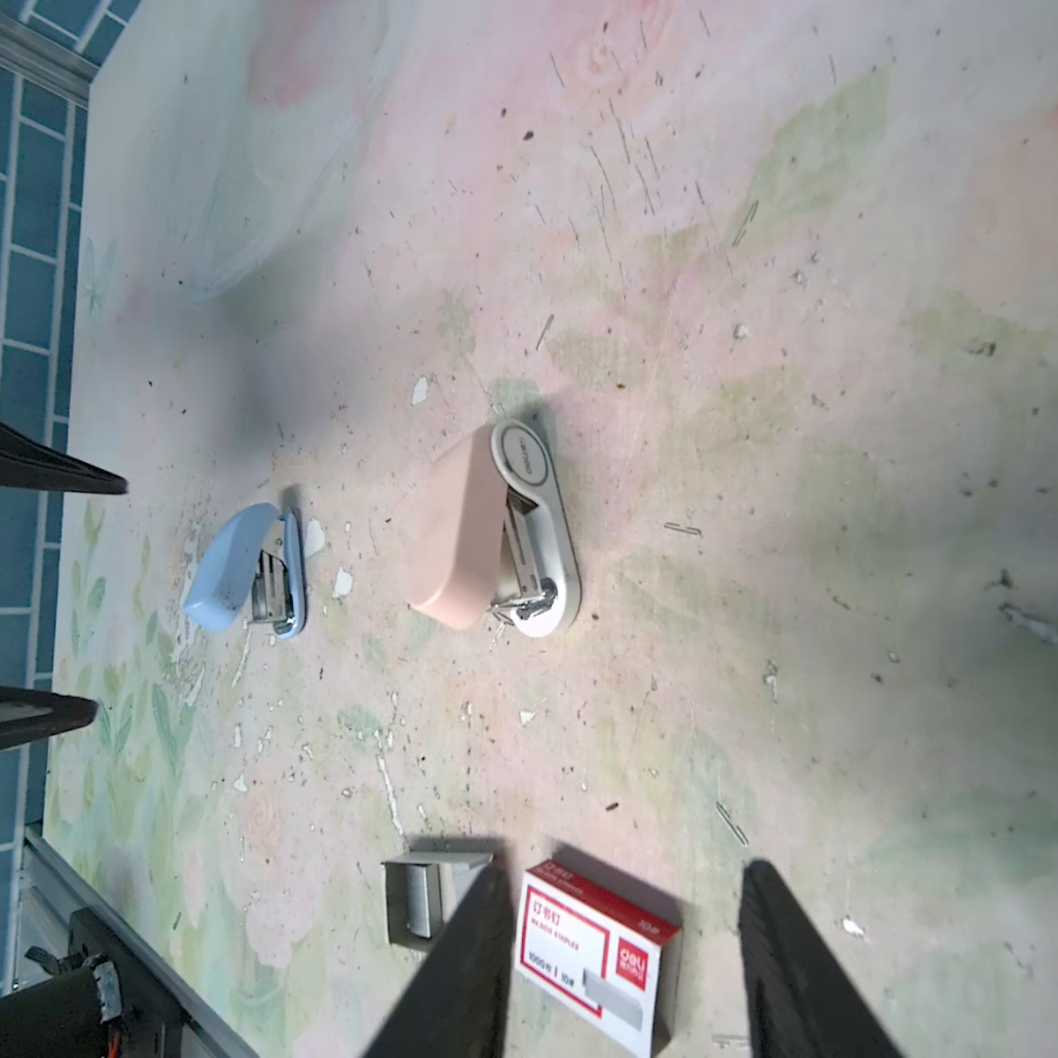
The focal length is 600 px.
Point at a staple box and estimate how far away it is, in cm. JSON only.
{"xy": [593, 949], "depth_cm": 17.3}
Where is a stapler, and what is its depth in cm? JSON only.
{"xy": [252, 560], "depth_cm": 28.0}
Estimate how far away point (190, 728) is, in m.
0.377
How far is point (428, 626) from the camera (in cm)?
24.3
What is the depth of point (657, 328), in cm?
18.6
